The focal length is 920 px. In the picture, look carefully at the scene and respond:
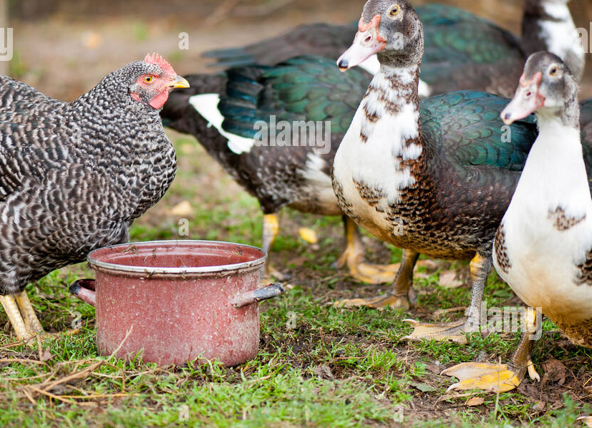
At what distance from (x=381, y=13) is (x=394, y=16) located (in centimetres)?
6

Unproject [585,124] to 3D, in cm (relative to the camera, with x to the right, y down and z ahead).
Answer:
(144, -44, 454)

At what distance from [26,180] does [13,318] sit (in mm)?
631

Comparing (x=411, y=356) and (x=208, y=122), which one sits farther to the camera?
(x=208, y=122)

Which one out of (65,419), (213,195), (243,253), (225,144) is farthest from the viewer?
(213,195)

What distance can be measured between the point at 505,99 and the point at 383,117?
0.88m

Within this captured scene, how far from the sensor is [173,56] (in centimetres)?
870

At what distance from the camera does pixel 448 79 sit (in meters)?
5.52

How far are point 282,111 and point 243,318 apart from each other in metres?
1.52

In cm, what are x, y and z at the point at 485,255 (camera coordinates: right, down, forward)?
(88, 19, 426)

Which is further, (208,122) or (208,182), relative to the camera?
(208,182)

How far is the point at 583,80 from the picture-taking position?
28.3 ft

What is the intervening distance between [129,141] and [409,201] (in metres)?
1.22

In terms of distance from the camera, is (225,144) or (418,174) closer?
(418,174)

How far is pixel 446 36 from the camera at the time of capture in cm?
573

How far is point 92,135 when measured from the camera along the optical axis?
3.77 m

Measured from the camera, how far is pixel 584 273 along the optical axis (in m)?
3.30

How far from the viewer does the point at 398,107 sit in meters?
3.92

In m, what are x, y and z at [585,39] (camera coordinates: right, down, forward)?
(2.73, -1.65, 8.57)

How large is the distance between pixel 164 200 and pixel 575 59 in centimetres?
282

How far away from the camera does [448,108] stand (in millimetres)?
4413

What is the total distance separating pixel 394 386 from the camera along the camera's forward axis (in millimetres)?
3600

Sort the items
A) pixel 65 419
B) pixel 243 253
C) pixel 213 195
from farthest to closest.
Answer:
pixel 213 195, pixel 243 253, pixel 65 419
